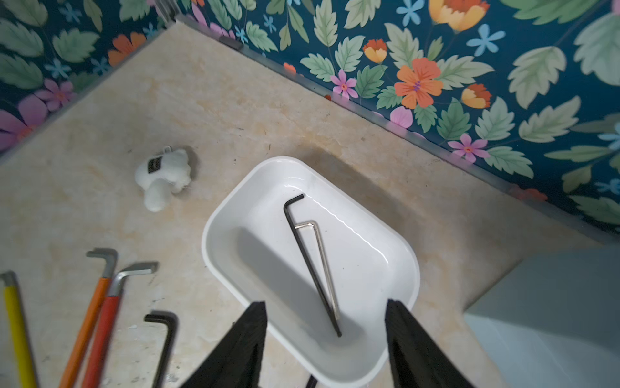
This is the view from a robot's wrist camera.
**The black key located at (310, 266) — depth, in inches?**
11.6 in

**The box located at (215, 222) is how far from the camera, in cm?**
26.2 cm

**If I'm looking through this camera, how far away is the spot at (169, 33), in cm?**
46.2 cm

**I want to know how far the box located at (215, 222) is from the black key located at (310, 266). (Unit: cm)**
13.3 cm

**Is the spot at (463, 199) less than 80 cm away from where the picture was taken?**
yep

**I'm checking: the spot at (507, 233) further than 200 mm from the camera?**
yep

